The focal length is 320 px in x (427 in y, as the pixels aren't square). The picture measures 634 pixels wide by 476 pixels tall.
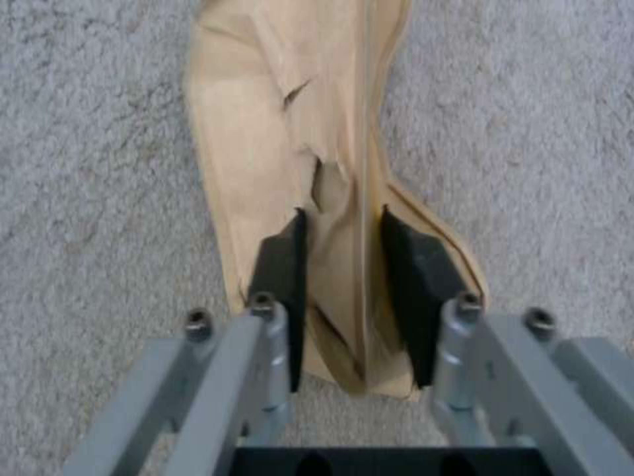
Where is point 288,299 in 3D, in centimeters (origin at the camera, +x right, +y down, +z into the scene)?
(-0.8, 1.2, 9.0)

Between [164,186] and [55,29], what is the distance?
0.266 ft

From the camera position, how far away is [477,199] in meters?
0.183

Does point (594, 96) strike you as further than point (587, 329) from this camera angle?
Yes

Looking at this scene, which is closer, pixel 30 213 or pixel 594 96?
pixel 30 213

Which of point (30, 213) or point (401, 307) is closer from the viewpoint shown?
point (401, 307)

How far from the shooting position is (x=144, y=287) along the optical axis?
5.68 inches

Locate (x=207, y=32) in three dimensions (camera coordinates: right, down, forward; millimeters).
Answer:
(-52, -73, 149)

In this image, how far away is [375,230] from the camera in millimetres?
138

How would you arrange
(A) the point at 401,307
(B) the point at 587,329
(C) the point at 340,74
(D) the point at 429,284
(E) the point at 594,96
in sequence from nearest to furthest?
(D) the point at 429,284 → (A) the point at 401,307 → (C) the point at 340,74 → (B) the point at 587,329 → (E) the point at 594,96

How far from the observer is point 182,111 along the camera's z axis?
0.161 m

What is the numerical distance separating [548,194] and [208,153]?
0.646 ft

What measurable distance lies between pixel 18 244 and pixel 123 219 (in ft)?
0.138

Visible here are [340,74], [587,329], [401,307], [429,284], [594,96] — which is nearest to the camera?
[429,284]

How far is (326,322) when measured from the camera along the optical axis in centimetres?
13.8

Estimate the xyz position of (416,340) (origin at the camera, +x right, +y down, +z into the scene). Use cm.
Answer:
(3.0, 2.3, 9.9)

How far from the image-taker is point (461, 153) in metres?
0.186

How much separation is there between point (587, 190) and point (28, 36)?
12.45 inches

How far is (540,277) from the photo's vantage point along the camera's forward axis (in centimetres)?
18.3

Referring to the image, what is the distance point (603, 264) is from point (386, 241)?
0.516 ft

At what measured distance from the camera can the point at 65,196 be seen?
14.5cm

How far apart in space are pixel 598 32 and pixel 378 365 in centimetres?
24.3

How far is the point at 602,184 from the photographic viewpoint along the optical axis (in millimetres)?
203
